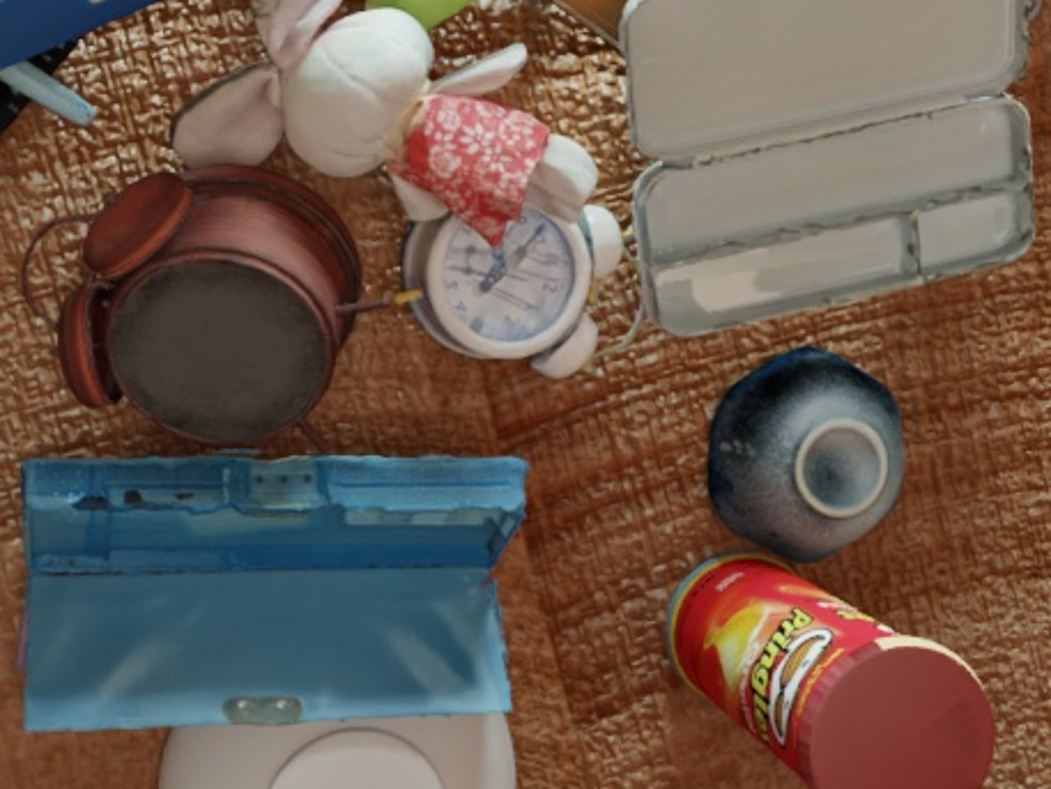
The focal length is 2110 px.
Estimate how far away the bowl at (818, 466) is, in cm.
106.7
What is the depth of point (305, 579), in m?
0.924
